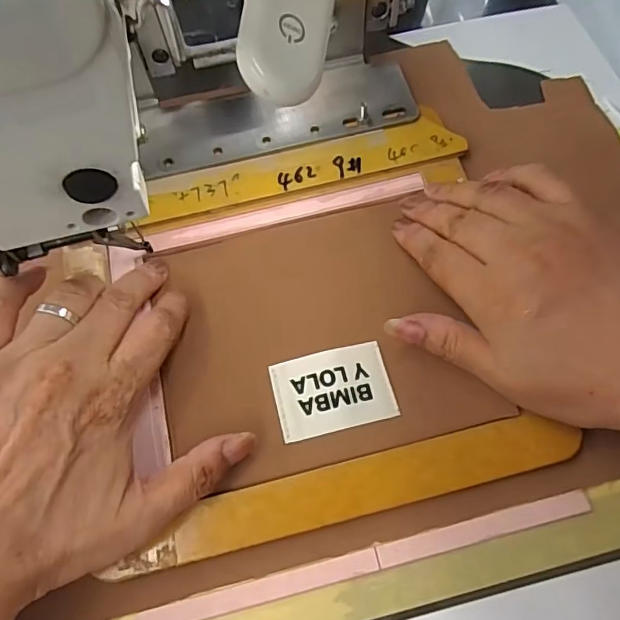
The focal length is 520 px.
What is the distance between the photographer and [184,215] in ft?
0.992

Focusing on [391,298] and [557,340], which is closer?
[557,340]

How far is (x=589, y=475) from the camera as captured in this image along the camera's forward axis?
247 millimetres

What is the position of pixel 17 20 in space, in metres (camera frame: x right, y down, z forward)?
(-0.070, -0.070, 0.125)

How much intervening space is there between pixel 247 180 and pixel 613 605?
0.279m

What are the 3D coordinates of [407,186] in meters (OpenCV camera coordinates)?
(0.057, -0.072, 0.306)

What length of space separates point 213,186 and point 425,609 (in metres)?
0.243

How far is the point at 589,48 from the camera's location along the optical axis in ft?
1.159

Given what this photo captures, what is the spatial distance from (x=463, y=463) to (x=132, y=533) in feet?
0.493

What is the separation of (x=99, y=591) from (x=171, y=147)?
238 mm

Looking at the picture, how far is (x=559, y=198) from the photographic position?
0.791 feet

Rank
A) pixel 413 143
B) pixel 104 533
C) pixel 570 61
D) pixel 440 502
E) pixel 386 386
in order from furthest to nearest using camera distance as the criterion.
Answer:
pixel 570 61
pixel 413 143
pixel 386 386
pixel 440 502
pixel 104 533

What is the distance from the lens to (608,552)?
0.234 m

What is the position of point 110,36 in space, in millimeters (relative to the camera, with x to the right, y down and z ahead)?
(-55, -75, 142)

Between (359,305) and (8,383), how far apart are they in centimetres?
17.0

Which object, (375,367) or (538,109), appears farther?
(538,109)

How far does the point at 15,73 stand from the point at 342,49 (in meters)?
0.233

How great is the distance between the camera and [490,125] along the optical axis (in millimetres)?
329

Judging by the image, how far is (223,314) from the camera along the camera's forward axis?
28.8 centimetres

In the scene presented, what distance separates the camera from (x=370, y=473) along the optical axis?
0.243 metres

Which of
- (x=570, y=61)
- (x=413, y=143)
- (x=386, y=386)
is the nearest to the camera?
(x=386, y=386)

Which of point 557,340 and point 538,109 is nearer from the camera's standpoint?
point 557,340

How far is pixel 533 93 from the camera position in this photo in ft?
1.109
